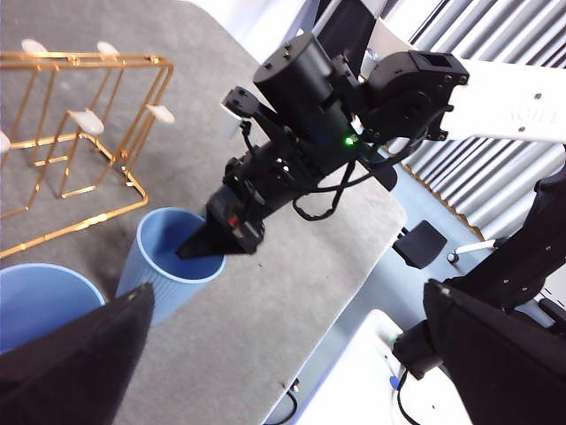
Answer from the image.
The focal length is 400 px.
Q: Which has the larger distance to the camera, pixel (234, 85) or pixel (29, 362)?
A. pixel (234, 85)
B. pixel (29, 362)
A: A
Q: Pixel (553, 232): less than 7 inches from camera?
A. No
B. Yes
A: A
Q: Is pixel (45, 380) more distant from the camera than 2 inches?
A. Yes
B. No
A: A
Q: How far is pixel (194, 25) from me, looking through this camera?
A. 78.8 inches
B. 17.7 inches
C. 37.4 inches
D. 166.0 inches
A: C
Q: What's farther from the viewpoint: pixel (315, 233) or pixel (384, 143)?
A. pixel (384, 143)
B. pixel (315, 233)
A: B
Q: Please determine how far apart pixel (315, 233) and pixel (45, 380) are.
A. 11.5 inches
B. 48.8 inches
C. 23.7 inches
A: C
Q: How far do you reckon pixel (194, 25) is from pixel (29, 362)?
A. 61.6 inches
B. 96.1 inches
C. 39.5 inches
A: C
